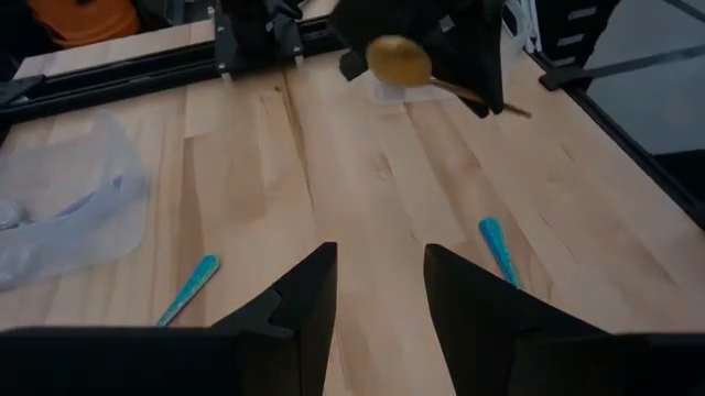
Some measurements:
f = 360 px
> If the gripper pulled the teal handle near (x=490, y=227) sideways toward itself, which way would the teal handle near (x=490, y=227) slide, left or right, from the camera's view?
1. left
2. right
1. left
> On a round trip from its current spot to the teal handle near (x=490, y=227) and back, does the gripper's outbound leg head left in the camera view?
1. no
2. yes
1. no
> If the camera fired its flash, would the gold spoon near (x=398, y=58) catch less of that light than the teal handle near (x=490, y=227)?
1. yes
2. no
2. no
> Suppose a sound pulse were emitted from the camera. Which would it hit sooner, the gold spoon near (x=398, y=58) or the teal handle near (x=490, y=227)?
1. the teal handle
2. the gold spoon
2. the gold spoon
